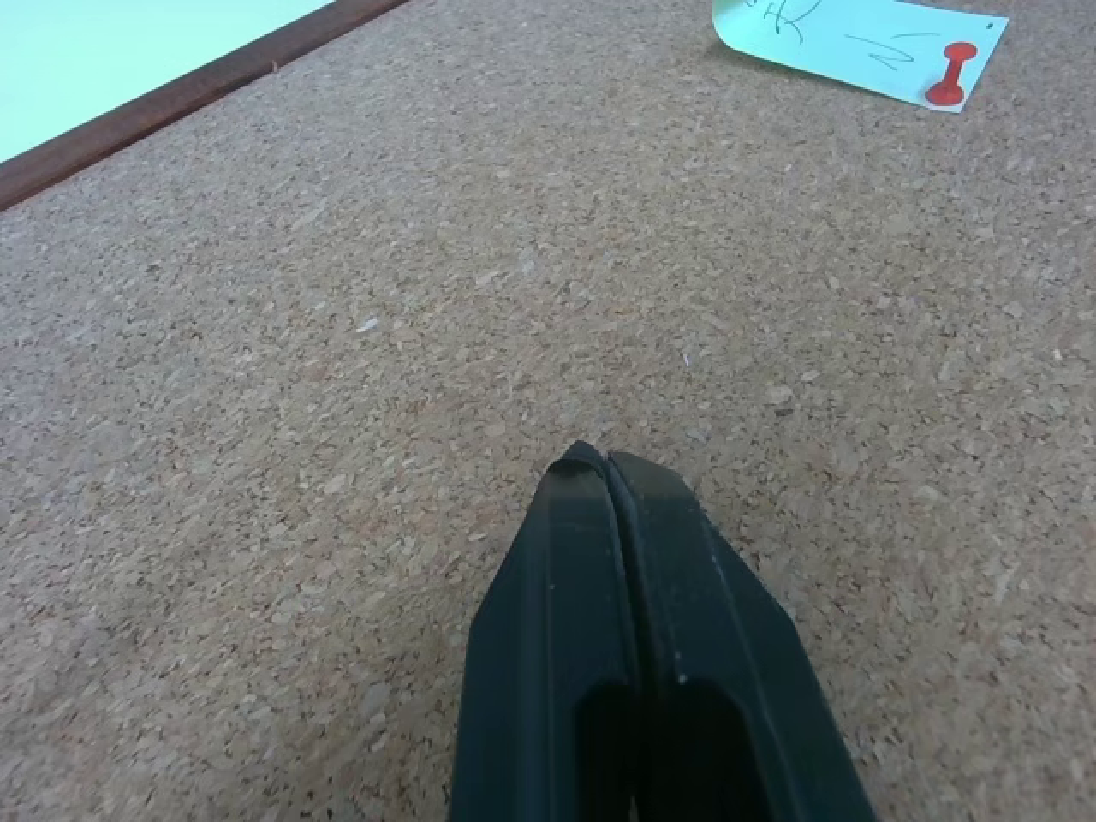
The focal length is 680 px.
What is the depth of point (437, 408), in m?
0.12
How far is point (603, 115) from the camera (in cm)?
17.3
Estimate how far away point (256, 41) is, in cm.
21.2
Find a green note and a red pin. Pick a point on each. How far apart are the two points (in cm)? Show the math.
Green note: pixel (858, 38), depth ≈ 18.5 cm
Red pin: pixel (953, 72), depth ≈ 17.1 cm
Difference in the image plane ≈ 2.4 cm
Depth difference = 18.5 - 17.1 = 1.4 cm
Total distance = √(difference in the image plane² + depth difference²) = √(2.4² + 1.4²) = 2.8 cm
